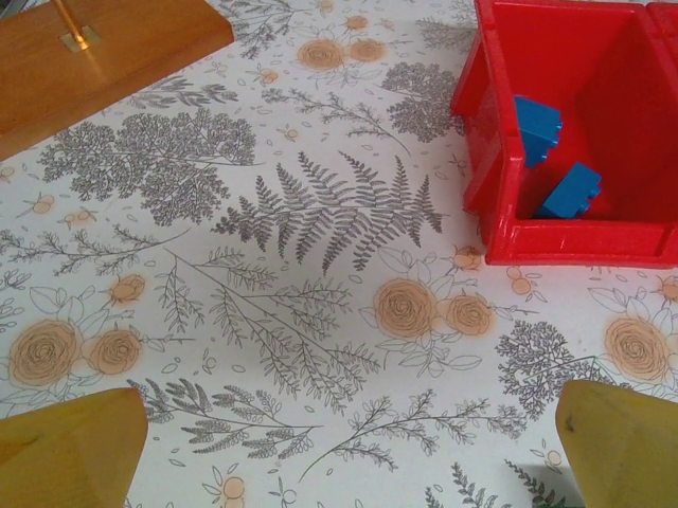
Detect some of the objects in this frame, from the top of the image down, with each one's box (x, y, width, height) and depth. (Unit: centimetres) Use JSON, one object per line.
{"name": "red plastic bin", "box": [451, 0, 227, 268], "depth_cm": 30.2}
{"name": "wooden board", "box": [0, 0, 234, 161], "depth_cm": 31.1}
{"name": "blue toy block", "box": [514, 96, 49, 71], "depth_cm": 29.0}
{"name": "blue toy block", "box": [535, 163, 66, 56], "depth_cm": 26.3}

